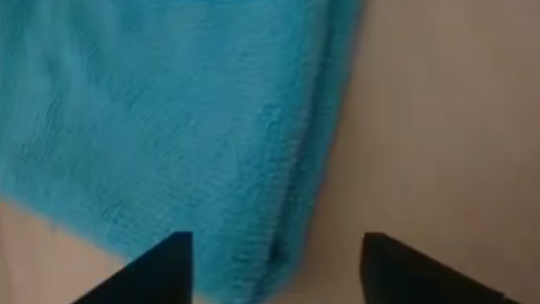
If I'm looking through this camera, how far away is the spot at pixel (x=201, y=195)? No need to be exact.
Roughly 6 in

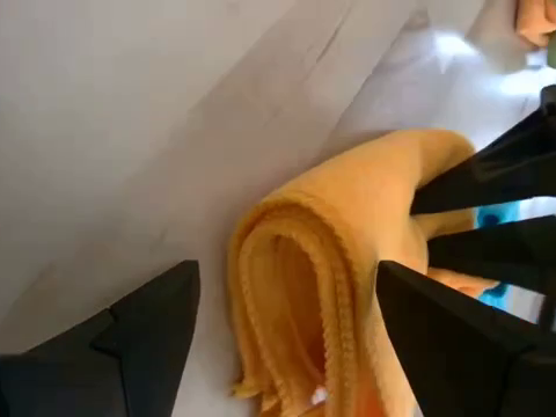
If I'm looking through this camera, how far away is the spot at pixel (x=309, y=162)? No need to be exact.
Roughly 5 in

